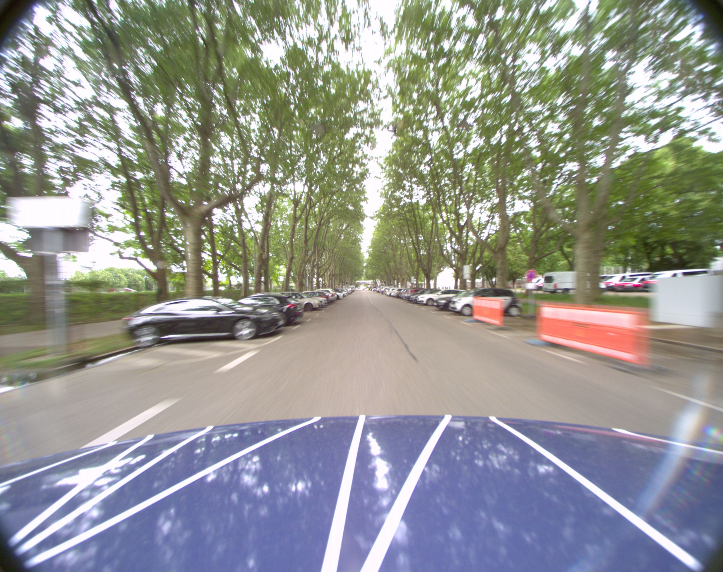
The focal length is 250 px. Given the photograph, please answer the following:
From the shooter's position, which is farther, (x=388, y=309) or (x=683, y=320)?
(x=388, y=309)

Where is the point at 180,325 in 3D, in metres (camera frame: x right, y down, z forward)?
(-5.76, 1.15, 7.99)

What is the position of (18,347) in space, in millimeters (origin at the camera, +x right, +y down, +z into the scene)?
(-11427, 1944, 8432)

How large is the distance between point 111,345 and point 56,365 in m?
1.97

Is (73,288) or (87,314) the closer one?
(73,288)

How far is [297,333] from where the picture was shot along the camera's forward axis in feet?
31.7

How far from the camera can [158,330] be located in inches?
312

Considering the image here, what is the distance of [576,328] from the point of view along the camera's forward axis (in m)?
5.56

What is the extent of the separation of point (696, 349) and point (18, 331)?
2348cm

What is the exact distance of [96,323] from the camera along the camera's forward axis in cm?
1322

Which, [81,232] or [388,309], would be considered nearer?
[81,232]

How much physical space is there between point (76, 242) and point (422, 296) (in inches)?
767

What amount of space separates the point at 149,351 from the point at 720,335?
16805 millimetres

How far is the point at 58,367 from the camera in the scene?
20.3 ft

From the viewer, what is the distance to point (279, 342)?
319 inches

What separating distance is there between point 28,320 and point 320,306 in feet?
46.1

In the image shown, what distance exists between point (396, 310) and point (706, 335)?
13069 mm

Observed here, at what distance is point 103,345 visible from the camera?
840cm

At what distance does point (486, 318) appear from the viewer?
32.9ft

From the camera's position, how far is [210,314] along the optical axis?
373 inches

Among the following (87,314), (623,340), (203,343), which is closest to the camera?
(623,340)

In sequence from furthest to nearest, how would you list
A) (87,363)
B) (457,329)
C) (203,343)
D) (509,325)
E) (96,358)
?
(509,325) → (457,329) → (203,343) → (96,358) → (87,363)

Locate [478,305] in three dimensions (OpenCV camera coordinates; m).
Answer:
(4.90, 0.70, 10.77)
